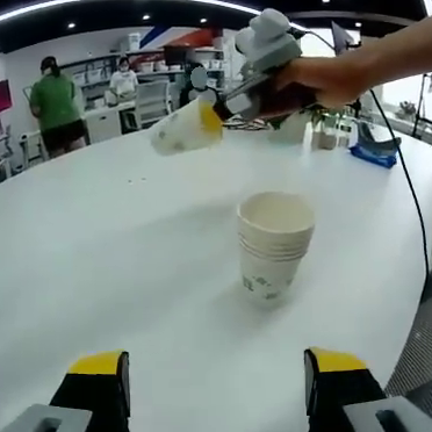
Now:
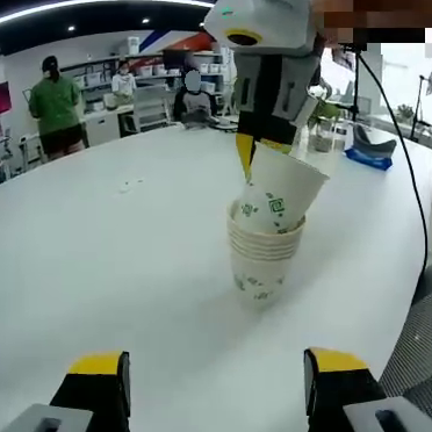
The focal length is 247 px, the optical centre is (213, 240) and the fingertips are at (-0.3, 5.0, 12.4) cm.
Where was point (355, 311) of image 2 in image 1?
[362, 312]
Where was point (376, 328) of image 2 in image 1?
[383, 329]
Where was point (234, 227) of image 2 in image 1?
[243, 226]
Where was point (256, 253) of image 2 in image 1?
[266, 253]
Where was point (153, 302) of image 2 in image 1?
[159, 303]
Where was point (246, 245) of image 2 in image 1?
[256, 245]
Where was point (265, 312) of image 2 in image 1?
[273, 313]
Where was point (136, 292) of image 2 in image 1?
[141, 292]
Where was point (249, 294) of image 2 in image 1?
[257, 294]
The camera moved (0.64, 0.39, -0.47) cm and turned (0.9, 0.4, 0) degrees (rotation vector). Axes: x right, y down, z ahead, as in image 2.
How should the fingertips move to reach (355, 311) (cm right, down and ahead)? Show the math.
Match in image 1: (362, 312)
Lens distortion: too large to triangulate
Depth by eye ~ 25.6 cm
Right of the camera ~ 17.4 cm
Down from the camera ~ 8.7 cm
From the fingertips = (right, down, depth) - fingertips = (17.4, 8.7, 25.6) - (-0.3, 5.0, 12.4) = (17.7, 3.7, 13.2) cm
Between the fingers? no
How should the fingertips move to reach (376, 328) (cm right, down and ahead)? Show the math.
Match in image 1: (383, 329)
Lens distortion: too large to triangulate
Depth by eye ~ 23.3 cm
Right of the camera ~ 19.5 cm
Down from the camera ~ 10.5 cm
From the fingertips = (right, down, depth) - fingertips = (19.5, 10.5, 23.3) - (-0.3, 5.0, 12.4) = (19.8, 5.5, 10.9) cm
Between the fingers? no
